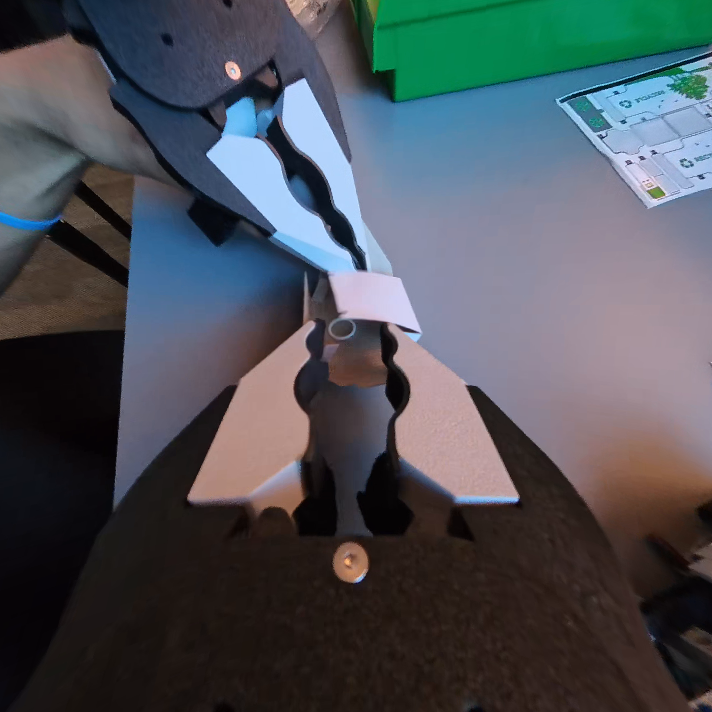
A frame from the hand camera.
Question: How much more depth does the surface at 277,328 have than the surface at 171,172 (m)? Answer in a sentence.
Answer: Along the depth axis, the surface at 277,328 lies beyond the surface at 171,172 by 0.062 m.

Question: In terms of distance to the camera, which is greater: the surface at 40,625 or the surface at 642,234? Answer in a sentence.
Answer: Looking at the surface at 40,625 and the surface at 642,234, the one further back is the surface at 642,234.

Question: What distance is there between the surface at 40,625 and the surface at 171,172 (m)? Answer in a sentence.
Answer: The distance from the surface at 40,625 to the surface at 171,172 is 0.226 m.

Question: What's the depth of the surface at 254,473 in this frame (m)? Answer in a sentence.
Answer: The range from the camera to the surface at 254,473 is 0.068 m.

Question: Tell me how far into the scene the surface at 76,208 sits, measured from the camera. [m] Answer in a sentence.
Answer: The z-distance from the camera to the surface at 76,208 is 1.213 m.

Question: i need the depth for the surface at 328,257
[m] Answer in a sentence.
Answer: From the viewpoint of this photo, the surface at 328,257 is 0.164 m away.

